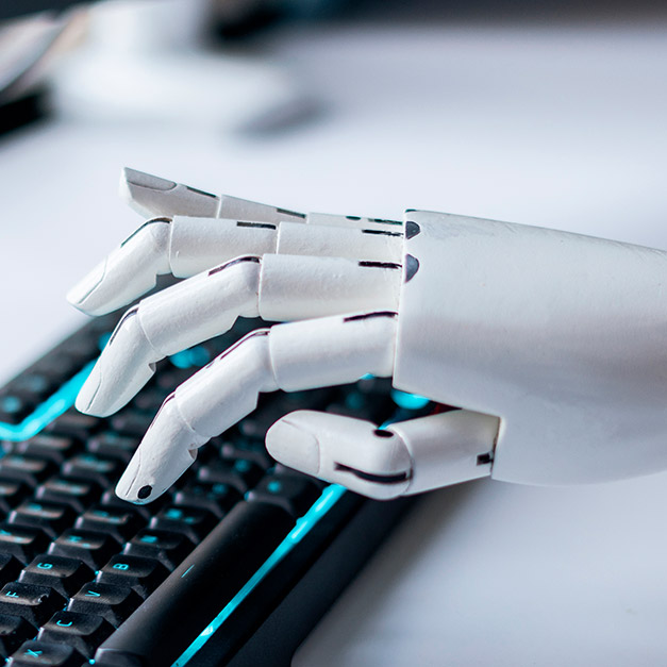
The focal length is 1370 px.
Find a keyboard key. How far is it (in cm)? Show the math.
Pixel: (56, 573)
Endpoints: (22, 571), (93, 576)
Size in the image = sqrt((93 - 22)^2 + (576 - 571)^2) = 71 px
Actual size: about 1.7 cm
Distance = focal length * actual size / size in the image = 1370 * 1.7 / 71 = 32.8 cm
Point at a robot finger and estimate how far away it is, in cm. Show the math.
Pixel: (217, 249)
Endpoints: (70, 290), (399, 230)
Size in the image = sqrt((399 - 70)^2 + (290 - 230)^2) = 334 px
Actual size: about 7.6 cm
Distance = focal length * actual size / size in the image = 1370 * 7.6 / 334 = 31.2 cm
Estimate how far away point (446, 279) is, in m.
0.291
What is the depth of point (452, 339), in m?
0.286
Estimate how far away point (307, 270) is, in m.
0.299
